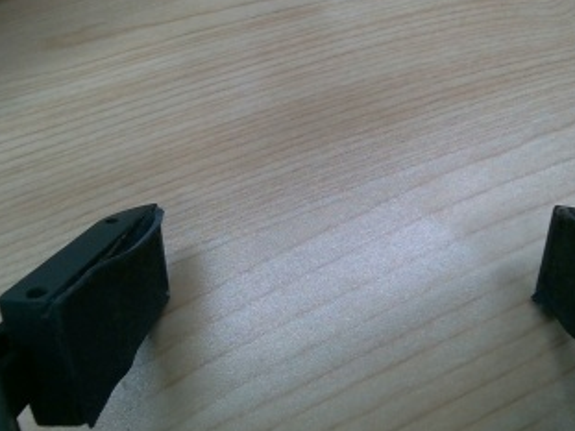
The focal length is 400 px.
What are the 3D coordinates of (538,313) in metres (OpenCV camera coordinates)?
(0.060, 0.023, 0.091)

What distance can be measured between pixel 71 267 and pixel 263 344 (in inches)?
1.77

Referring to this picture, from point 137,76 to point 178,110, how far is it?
0.066 ft

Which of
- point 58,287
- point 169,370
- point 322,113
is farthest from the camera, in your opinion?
point 322,113

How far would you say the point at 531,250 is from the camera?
0.321 feet

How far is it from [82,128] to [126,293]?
7.1 cm

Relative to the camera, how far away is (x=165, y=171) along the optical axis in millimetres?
114

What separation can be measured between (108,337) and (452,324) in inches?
2.85

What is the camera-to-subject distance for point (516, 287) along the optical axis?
94mm

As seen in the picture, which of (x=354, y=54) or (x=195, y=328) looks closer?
(x=195, y=328)

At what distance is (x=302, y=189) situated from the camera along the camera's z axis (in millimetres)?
109

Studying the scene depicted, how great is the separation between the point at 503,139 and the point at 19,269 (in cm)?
13.5

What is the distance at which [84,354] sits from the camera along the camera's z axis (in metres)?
0.06

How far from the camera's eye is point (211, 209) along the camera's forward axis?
0.11 m

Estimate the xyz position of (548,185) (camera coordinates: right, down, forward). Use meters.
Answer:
(0.071, -0.008, 0.105)

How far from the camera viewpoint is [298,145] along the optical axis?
0.12 metres

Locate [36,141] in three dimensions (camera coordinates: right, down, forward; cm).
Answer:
(-7.3, -2.2, 12.1)

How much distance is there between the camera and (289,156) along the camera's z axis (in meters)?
0.11

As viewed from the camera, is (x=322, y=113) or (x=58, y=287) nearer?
(x=58, y=287)

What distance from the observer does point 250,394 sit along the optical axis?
8.8cm

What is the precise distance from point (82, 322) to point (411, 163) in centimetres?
8.7

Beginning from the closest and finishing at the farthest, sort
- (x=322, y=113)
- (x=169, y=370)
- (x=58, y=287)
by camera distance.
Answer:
1. (x=58, y=287)
2. (x=169, y=370)
3. (x=322, y=113)

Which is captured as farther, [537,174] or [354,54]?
[354,54]
